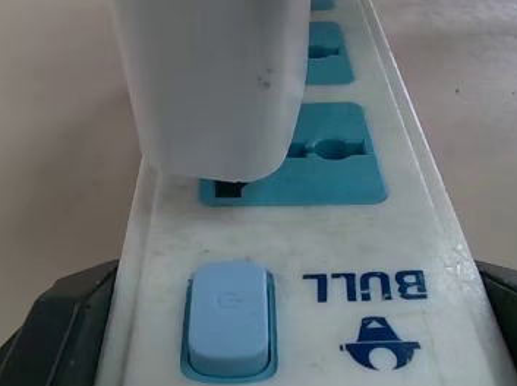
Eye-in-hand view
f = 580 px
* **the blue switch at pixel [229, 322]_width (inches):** 0.5
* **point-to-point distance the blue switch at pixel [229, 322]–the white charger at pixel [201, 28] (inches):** 1.5
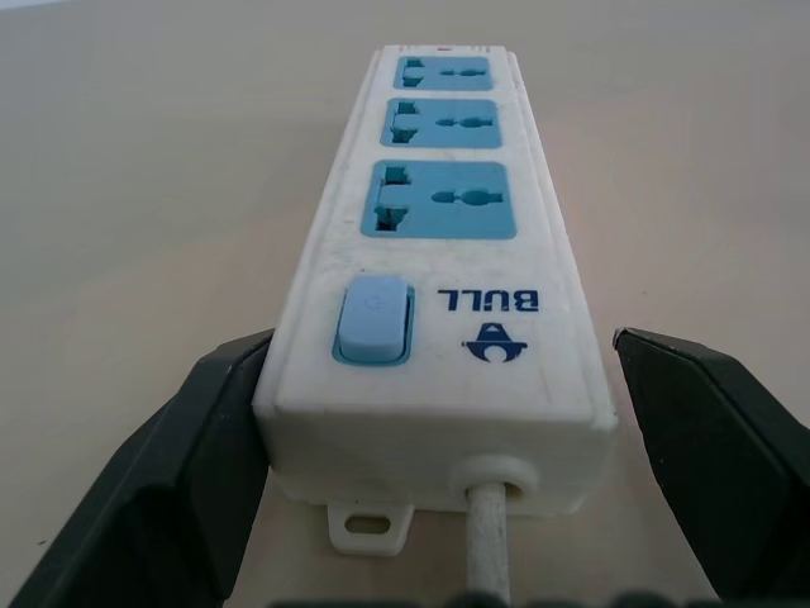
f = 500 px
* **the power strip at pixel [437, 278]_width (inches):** 2.2
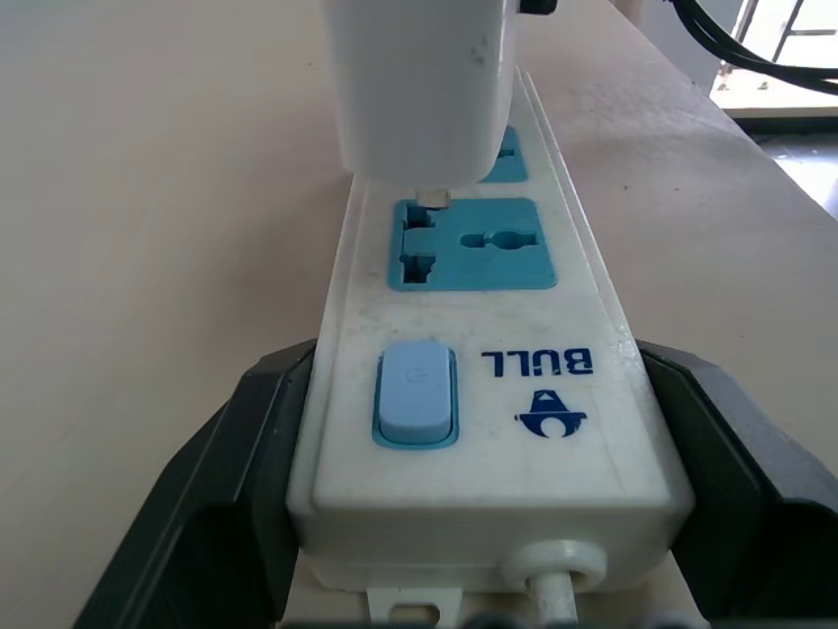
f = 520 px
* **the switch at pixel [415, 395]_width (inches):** 0.5
